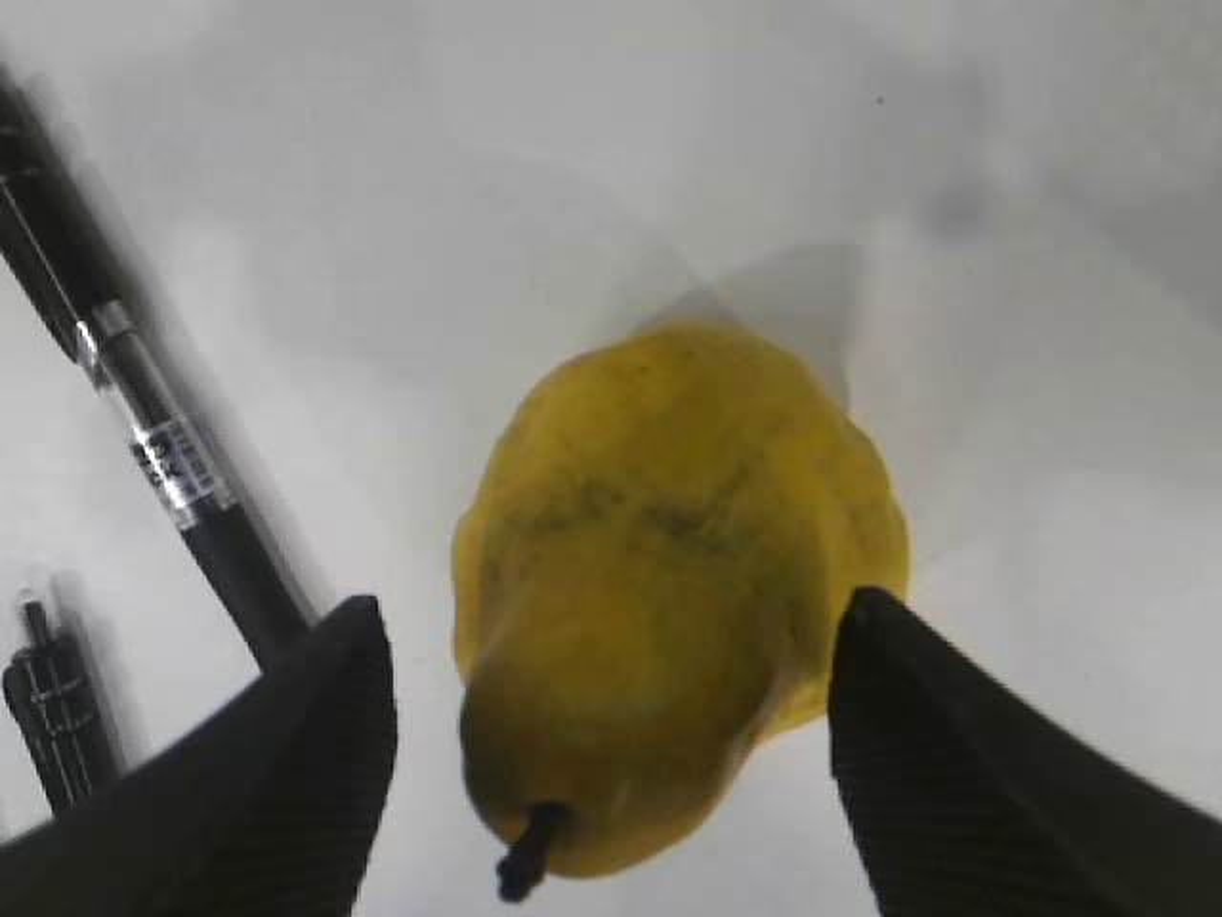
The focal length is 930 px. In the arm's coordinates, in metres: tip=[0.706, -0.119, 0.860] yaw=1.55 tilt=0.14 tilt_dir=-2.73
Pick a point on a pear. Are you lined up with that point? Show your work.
Pear: at (678, 575)
Where the gripper would land: (605, 618)
Error right in the image ~ 0.010 m
Error up in the image ~ 0.009 m
Image right, in the arm's axes = (cos(yaw), sin(yaw)) = (cos(1.55), sin(1.55)) = (0.021, 1.000)
Image up, in the arm's axes = (-sin(yaw), cos(yaw)) = (-1.000, 0.021)
Move = error right * image right + error up * image up = 0.010 * (0.021, 1.000) + 0.009 * (-1.000, 0.021) = (-0.009, 0.010) m
Goal = tip + move = (0.706, -0.119) + (-0.009, 0.010) = (0.697, -0.109) m
Length of the move = sqrt((-0.009)**2 + 0.010**2) = 0.013 m
Lined up (within 0.02 m)? 0.013 < 0.02, so yes
